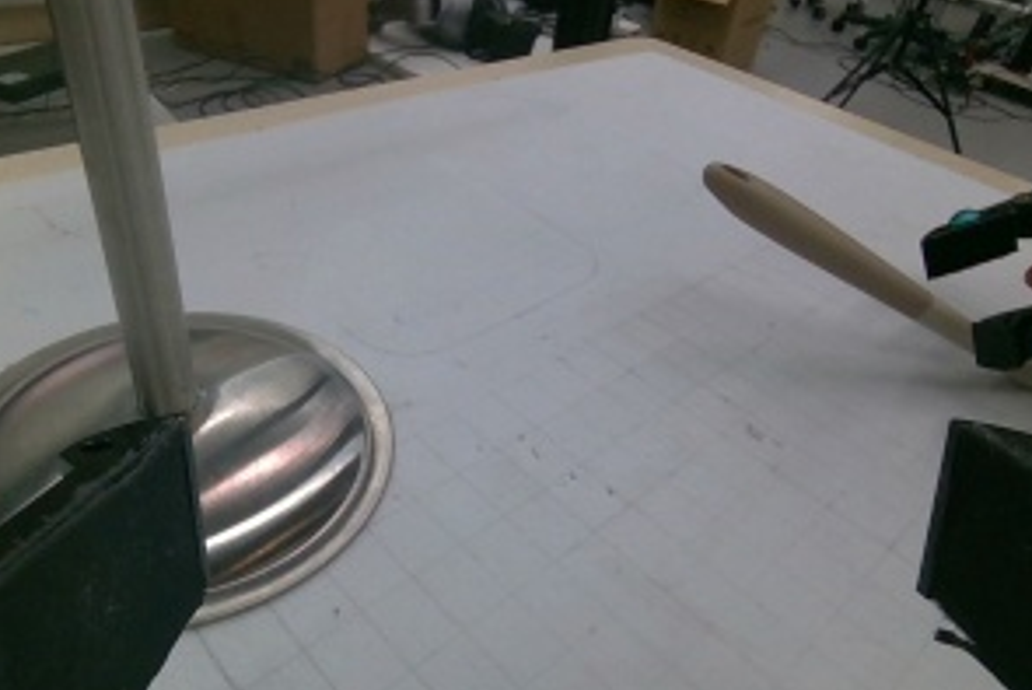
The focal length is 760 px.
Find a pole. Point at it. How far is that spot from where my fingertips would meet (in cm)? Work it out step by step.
Where the fingertips would meet: pixel (551, 456), depth ≈ 11.4 cm
Pole: pixel (120, 180), depth ≈ 19.4 cm
Forward = object depth - fingertip depth = 19.4 - 11.4 = 8.0 cm
Right of the fingertips ≈ -10.4 cm
Down from the fingertips ≈ -6.5 cm
Straight-line distance = √(forward² + right² + down²) = √(8.0² + (-10.4)² + (-6.5)²) = 14.6 cm
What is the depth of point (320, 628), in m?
0.217
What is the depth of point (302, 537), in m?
0.236
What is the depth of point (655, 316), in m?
0.359
